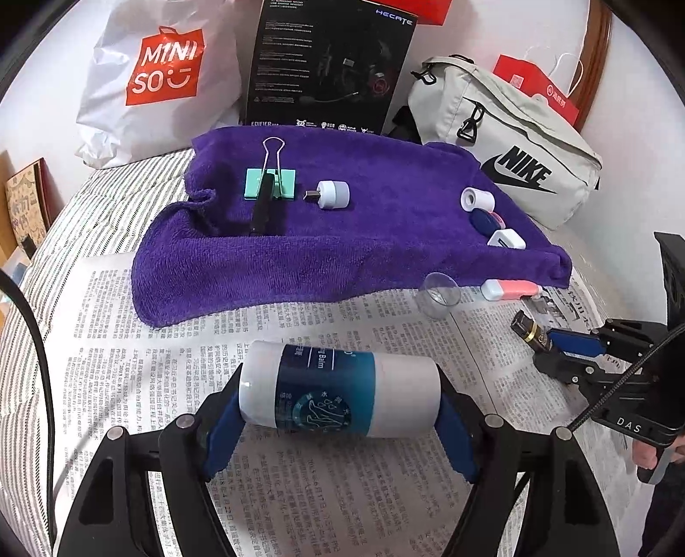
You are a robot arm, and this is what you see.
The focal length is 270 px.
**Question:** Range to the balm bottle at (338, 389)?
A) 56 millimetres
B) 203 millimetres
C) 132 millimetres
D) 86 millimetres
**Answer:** D) 86 millimetres

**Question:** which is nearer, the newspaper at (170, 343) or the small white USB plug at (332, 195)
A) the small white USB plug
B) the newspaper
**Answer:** B) the newspaper

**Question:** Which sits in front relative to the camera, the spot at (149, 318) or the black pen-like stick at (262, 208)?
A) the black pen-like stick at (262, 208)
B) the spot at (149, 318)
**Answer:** B) the spot at (149, 318)

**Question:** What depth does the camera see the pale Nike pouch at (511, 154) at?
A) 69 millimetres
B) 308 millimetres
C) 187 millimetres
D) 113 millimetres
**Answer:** B) 308 millimetres

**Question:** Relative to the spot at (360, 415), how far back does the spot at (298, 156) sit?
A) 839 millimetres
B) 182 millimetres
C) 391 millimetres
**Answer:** B) 182 millimetres

